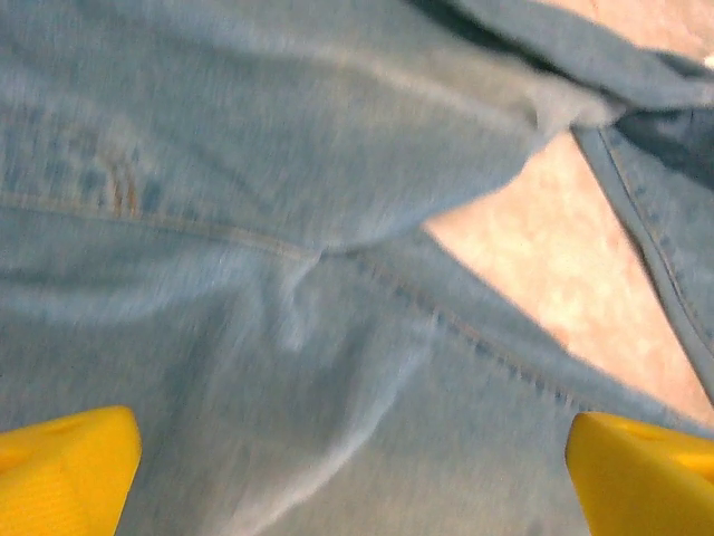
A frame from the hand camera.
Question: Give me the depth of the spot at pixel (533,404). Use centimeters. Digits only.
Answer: 28.4

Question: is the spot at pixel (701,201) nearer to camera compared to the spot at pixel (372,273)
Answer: No

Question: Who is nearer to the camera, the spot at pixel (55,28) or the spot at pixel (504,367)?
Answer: spot at pixel (55,28)

